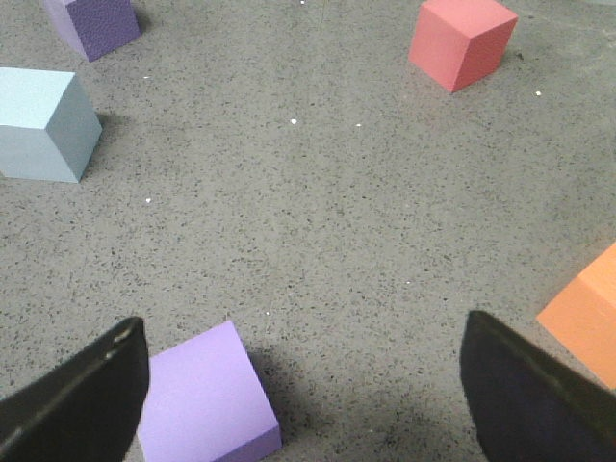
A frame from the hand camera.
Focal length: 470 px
1. Tell me how far into the scene the point at (418, 298) sits, measured from the camera. (Unit: mm) A rough figure will do.
around 330 mm
2. Find the depth of the point at (288, 103). (Unit: mm) A rough figure will do.
around 438 mm
3. Between the point at (123, 316) and the point at (411, 214), which is at greater depth?
the point at (411, 214)
4. Work out how far the point at (192, 311) is from the camera's viewpoint. (Unit: mm) A rough figure will do.
around 321 mm
5. I want to know how far the point at (23, 87) is from the camera. (Unit: mm) A rough figure will do.
around 352 mm
6. Kindly provide the distance between the point at (418, 298) and the point at (411, 214). (Unit: mm) A rough figure will do.
around 72 mm
